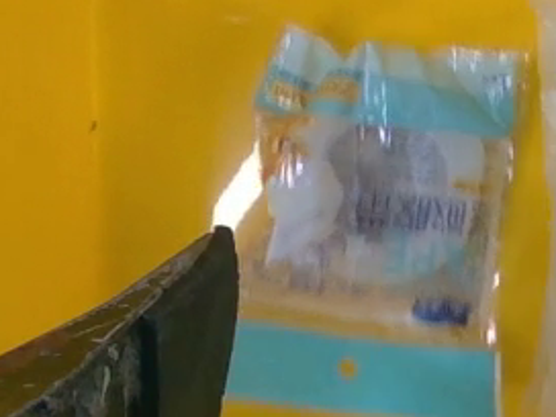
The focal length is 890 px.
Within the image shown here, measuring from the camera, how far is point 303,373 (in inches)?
8.53

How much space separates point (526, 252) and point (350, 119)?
5.8 cm

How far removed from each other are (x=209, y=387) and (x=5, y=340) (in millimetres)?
65

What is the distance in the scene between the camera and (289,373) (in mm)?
216

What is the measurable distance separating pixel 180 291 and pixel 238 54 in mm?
125

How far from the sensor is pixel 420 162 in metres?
0.211

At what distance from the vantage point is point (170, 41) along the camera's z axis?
9.22 inches

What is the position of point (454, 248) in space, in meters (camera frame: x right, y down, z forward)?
(0.044, 0.010, 0.217)

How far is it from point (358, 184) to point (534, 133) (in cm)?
4.7

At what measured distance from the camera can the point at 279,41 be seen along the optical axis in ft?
0.697

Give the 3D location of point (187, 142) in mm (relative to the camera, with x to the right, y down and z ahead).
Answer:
(-23, -18, 237)

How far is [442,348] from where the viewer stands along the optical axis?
22.1 cm

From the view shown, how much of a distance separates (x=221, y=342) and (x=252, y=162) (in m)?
0.101

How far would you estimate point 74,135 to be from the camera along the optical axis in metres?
0.222

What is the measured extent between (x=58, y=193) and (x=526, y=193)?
0.112 m

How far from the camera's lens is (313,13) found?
0.751 ft

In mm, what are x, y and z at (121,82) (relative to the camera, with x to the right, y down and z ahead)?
(-39, -33, 236)

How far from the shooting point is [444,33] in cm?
22.5
